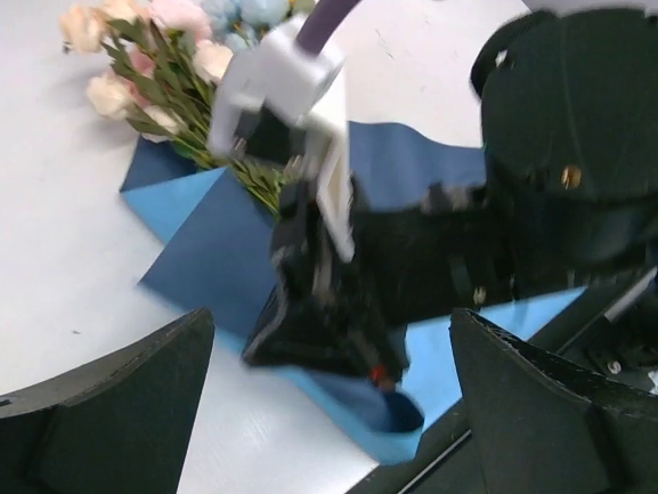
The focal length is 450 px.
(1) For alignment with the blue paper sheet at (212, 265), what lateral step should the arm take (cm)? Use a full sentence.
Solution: Taken left-right from the claw, the blue paper sheet at (212, 265) is located 11.2 cm to the left.
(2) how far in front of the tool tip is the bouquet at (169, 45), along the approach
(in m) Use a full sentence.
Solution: The fingertips would come level with the bouquet at (169, 45) after a forward move of 0.383 m.
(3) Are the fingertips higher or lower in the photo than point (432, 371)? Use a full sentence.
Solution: In the photo, the fingertips appear higher than point (432, 371).
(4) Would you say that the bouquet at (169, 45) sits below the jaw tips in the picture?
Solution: No.
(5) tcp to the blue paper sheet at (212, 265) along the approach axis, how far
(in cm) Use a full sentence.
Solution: The approach-axis offset between the TCP and the blue paper sheet at (212, 265) is 18.0 cm.
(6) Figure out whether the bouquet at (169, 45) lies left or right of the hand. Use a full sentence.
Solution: In this image, the bouquet at (169, 45) sits on the gripper's left.
